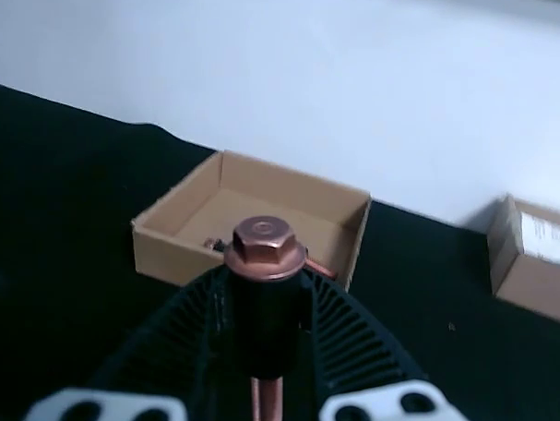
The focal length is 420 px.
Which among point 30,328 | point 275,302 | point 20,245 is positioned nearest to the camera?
point 275,302

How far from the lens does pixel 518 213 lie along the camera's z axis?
0.382 m

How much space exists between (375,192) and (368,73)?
12.4 cm

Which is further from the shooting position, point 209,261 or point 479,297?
point 479,297

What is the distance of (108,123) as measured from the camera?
508 mm

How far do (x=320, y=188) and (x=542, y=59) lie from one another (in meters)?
0.215

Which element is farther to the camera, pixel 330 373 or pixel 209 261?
pixel 209 261

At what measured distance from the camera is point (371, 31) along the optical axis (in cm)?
37.9

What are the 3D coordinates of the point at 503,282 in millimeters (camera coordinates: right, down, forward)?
(182, 58, 345)

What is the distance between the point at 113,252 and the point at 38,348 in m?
0.091

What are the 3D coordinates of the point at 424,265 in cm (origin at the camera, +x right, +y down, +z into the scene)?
(13.1, 4.9, 38.0)

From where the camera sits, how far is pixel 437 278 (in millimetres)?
367

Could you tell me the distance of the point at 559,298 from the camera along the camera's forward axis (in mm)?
334

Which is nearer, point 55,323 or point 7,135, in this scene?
point 55,323

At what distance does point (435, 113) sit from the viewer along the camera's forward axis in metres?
0.394

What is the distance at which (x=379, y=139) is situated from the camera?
1.383ft

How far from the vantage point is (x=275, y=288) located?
0.371ft

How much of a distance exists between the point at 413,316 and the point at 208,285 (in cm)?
24.9

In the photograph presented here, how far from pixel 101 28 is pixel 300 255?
43.9 cm

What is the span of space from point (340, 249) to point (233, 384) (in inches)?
6.20

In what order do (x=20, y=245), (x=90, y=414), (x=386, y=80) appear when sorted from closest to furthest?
(x=90, y=414)
(x=20, y=245)
(x=386, y=80)

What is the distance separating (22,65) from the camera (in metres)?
0.500

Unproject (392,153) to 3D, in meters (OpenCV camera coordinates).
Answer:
(0.114, -0.058, 0.424)
